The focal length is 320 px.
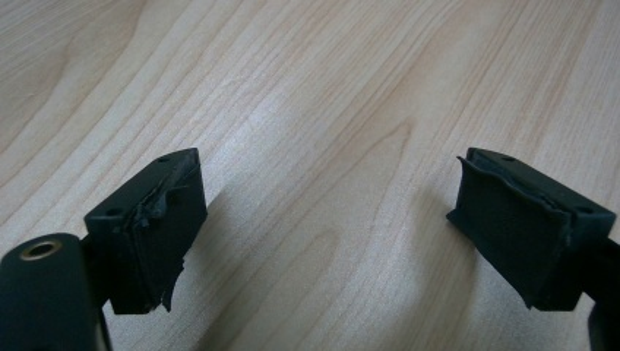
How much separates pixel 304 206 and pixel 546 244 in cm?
6.2

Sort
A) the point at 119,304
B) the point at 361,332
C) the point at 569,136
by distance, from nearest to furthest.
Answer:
the point at 119,304 < the point at 361,332 < the point at 569,136

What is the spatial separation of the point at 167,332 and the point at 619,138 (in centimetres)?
16.2

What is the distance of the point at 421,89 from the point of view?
0.120m

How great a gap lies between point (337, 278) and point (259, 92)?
2.83 inches

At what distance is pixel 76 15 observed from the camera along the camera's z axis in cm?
13.5

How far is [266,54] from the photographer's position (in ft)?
0.415

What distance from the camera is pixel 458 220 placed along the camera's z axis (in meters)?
0.096

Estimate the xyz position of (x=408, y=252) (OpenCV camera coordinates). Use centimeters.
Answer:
(3.0, 2.3, 9.5)

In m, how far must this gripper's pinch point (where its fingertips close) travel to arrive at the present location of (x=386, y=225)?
0.022

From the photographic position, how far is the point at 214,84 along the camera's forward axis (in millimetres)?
120

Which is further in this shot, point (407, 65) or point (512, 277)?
point (407, 65)

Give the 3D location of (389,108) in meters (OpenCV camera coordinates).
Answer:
(0.030, -0.024, 0.117)

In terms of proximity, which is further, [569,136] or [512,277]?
[569,136]

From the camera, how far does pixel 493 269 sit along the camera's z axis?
0.093m

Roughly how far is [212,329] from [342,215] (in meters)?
0.049

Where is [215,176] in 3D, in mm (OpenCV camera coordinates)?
(-31, 0, 105)

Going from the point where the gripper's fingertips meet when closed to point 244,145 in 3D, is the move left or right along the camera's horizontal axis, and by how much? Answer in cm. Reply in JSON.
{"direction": "left", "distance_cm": 3.3}

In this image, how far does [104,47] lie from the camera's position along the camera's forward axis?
12.8cm

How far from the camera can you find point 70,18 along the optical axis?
13.4 cm

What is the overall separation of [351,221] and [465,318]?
0.135 feet

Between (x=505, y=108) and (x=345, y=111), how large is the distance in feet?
0.196

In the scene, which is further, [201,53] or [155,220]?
[201,53]

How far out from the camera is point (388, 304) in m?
0.089

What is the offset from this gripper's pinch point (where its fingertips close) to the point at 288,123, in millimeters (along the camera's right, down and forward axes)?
(-18, -25, 1)

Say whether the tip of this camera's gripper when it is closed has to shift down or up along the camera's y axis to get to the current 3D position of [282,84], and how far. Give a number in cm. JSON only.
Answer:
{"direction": "up", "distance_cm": 4.1}

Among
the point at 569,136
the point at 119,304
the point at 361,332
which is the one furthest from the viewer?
the point at 569,136
